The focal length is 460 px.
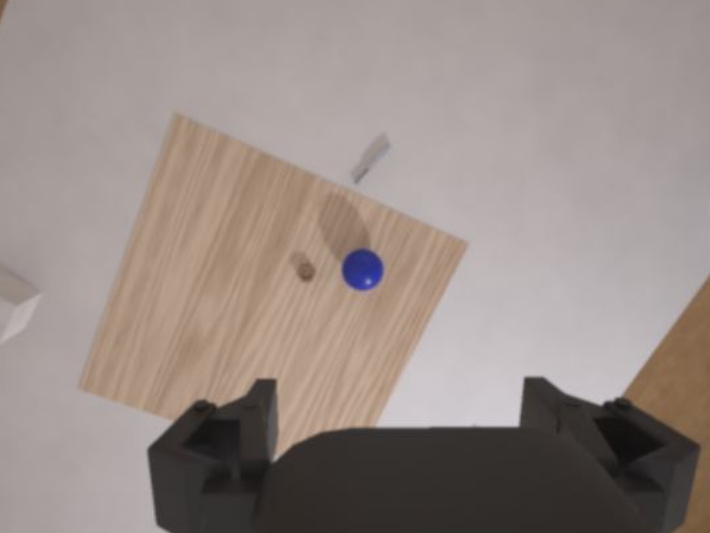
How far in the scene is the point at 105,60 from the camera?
0.384 metres

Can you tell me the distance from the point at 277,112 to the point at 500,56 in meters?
0.206

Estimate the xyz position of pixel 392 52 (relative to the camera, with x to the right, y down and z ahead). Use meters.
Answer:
(0.032, -0.188, 0.413)

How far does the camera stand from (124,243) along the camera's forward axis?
422 mm

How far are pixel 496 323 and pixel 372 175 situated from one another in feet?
0.659

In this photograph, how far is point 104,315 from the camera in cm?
43.5

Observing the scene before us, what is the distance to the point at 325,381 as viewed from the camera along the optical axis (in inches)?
18.92

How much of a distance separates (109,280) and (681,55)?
22.49 inches

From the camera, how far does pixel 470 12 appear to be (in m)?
0.413

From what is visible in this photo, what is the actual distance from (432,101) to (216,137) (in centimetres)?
19.8

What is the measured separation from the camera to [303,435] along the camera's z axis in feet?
1.616

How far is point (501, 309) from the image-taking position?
1.596ft

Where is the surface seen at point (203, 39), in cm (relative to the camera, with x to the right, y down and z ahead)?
(-13.0, -19.4, 39.0)

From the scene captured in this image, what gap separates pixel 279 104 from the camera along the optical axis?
411mm

